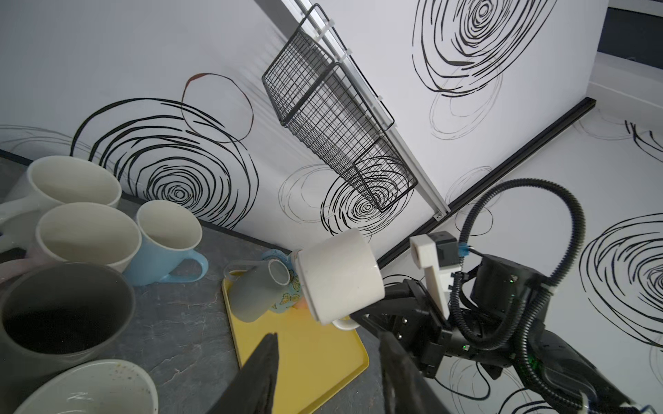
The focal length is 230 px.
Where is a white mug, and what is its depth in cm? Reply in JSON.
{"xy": [337, 269], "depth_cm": 24.0}
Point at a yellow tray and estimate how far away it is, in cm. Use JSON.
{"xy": [323, 357], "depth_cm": 52.3}
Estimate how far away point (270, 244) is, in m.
0.670
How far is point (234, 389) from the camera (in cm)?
6.4
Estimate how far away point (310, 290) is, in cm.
23.8
